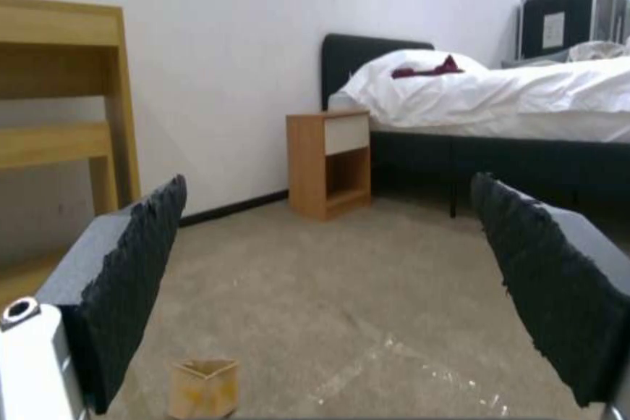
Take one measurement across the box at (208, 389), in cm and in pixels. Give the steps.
True size ~ 14.9 cm
Edges: (170, 389), (239, 389)
Size in pixels = 239 - 170 = 69 px
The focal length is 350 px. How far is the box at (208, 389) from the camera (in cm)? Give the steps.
Distance from the camera = focal length * true size / size in pixels = 350 * 14.9 / 69 = 75.6 cm
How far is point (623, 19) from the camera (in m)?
4.580
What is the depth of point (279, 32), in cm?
229.4
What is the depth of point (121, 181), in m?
1.428
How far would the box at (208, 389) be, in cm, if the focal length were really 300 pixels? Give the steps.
Distance from the camera = focal length * true size / size in pixels = 300 * 14.9 / 69 = 64.8 cm
